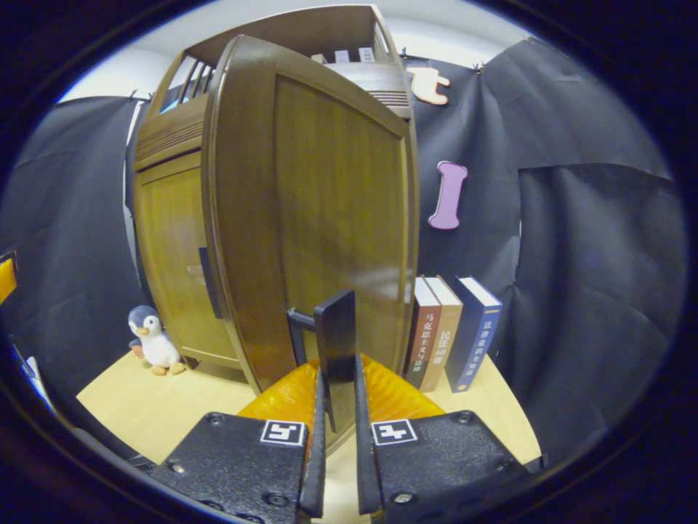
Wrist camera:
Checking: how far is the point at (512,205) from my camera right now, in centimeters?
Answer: 78.2cm or so.
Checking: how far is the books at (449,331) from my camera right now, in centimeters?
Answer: 39.7cm or so.
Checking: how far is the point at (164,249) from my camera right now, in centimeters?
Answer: 36.1cm or so.
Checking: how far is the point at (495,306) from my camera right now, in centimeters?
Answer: 35.0cm or so.
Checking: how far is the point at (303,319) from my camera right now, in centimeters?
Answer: 14.4cm or so.
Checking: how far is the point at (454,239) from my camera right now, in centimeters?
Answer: 86.1cm or so.
